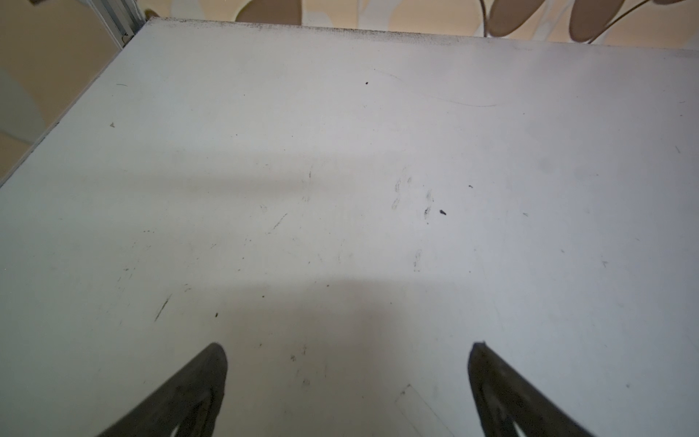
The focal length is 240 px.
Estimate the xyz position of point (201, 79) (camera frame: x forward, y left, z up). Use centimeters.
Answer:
(26.1, 15.8, 13.9)

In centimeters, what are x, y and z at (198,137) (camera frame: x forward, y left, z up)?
(21.6, 13.4, 6.7)

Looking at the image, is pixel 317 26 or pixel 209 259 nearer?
pixel 209 259

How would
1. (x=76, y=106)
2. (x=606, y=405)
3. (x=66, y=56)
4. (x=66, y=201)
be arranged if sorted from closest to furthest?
(x=606, y=405)
(x=66, y=201)
(x=76, y=106)
(x=66, y=56)

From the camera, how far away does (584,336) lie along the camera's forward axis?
0.490 feet

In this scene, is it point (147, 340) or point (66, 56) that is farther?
point (66, 56)

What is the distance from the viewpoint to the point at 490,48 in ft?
1.074

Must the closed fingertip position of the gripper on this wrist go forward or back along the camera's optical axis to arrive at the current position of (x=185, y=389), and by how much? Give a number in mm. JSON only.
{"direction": "back", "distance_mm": 23}

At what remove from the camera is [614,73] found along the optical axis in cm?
31.4

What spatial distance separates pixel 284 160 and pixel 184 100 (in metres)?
0.129

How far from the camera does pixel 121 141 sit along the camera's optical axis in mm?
210

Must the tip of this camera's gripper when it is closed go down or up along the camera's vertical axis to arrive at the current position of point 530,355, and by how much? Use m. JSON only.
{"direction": "down", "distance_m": 0.024}

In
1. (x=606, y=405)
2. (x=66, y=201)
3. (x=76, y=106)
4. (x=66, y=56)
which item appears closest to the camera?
(x=606, y=405)

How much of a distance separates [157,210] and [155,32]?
26.7 centimetres

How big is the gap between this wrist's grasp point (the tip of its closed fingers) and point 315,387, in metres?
0.051

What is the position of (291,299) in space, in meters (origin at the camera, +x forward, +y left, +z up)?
(0.151, 0.036, -0.047)

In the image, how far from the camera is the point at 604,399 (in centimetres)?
13.3

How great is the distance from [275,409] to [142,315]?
9.3 centimetres

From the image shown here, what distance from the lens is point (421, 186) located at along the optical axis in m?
0.201

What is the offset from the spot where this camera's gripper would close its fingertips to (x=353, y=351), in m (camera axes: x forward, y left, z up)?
(0.044, -0.003, -0.020)

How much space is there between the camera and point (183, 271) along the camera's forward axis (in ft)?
0.511

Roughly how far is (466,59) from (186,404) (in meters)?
0.392

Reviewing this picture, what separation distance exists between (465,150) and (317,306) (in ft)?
0.603

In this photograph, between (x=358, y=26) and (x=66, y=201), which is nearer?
(x=66, y=201)

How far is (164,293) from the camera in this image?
0.487 ft

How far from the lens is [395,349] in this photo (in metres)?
0.140

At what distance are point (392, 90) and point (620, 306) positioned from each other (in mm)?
251
